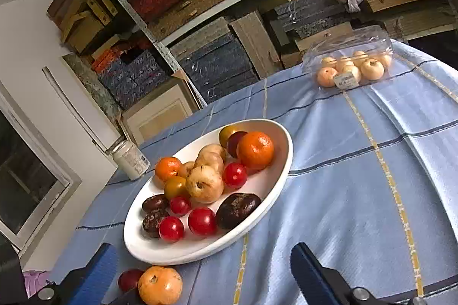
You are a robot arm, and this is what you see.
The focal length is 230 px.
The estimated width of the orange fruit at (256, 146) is 1.7 in.
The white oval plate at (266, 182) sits 10.2 in from the camera.
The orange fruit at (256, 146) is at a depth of 10.4 in.
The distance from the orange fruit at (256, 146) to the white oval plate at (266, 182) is 1.7 in.
